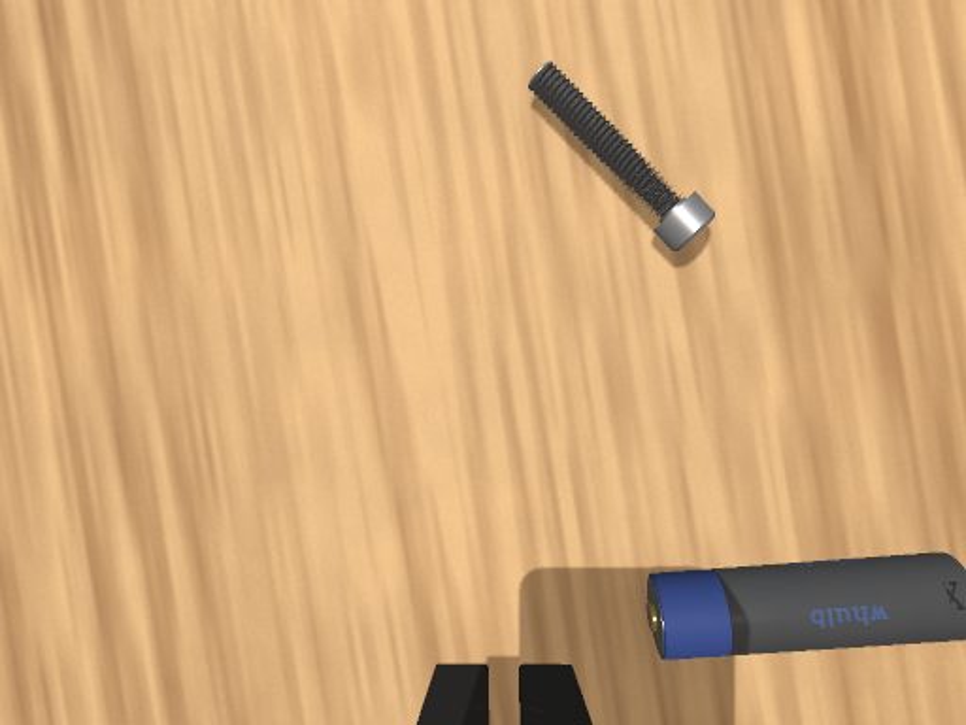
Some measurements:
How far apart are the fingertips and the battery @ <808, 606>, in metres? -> 0.07 metres in a straight line.
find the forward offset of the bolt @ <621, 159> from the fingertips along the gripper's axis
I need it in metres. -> 0.05 metres forward.
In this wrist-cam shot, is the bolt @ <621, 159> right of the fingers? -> Yes
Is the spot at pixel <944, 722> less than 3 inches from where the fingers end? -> No
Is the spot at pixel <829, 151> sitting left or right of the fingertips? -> Right, judging by the image.
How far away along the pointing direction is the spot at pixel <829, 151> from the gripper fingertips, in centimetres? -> 6 centimetres more.
